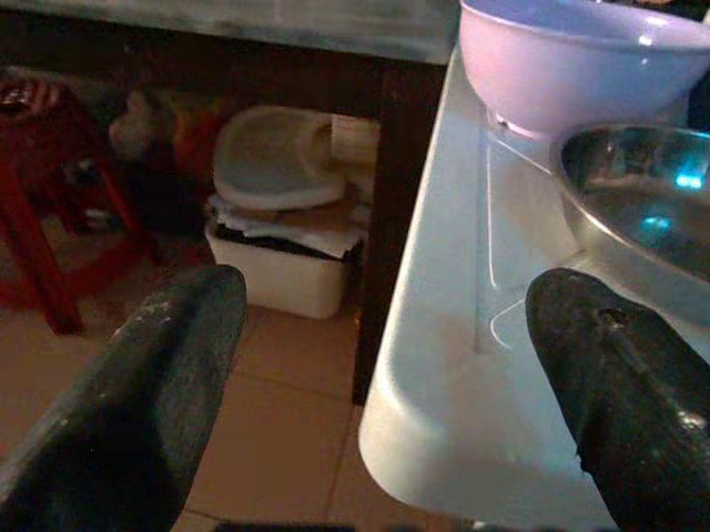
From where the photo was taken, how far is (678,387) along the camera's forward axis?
60mm

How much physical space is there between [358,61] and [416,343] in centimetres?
41.5

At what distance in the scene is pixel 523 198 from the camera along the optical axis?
22.0 centimetres

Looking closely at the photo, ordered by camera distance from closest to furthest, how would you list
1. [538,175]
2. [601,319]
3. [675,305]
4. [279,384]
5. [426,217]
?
[601,319] → [675,305] → [426,217] → [538,175] → [279,384]

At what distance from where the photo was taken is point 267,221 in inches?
37.26

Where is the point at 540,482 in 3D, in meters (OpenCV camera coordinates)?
(0.049, 0.059, 0.121)

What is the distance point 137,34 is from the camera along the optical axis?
51.3cm

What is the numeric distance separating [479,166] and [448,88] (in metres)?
0.13

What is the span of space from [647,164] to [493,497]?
0.18 meters

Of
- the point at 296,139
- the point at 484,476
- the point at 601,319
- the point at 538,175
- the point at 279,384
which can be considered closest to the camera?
the point at 601,319

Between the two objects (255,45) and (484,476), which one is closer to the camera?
(484,476)

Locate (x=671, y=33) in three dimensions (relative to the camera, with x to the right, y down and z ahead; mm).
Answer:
(196, -145, 281)

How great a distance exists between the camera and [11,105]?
0.85 meters

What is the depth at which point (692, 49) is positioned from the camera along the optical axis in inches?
8.26

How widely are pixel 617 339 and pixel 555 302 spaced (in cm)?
2.1

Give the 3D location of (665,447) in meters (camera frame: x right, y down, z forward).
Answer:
(0.041, 0.024, 0.060)

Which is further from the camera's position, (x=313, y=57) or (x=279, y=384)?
(x=279, y=384)

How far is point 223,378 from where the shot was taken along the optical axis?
0.09 metres

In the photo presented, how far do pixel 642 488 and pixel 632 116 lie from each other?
8.96 inches

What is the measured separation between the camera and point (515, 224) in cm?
20.1

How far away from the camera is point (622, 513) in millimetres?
68

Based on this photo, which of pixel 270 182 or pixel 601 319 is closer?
pixel 601 319

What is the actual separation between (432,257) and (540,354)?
0.09m
